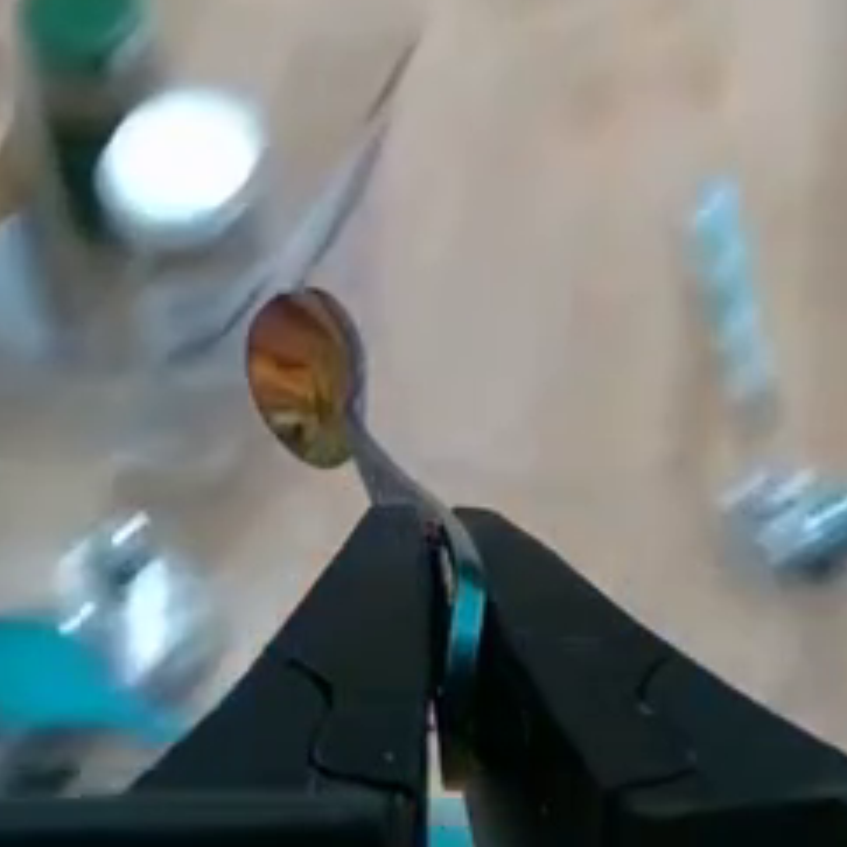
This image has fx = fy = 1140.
If each half of the frame held a separate inventory, which half's inventory, left or right, would be missing the green lid located at (x=82, y=8)?
A: left
B: right
B
Printing this photo line by line beginning at the top, would the white lid located at (x=183, y=155) start printing earlier than the green lid located at (x=82, y=8)?
A: yes
B: no
B
If the image were mirrored left to right before planning, on which side, left or right, would the white lid located at (x=183, y=155) appear?
A: left
B: right
B
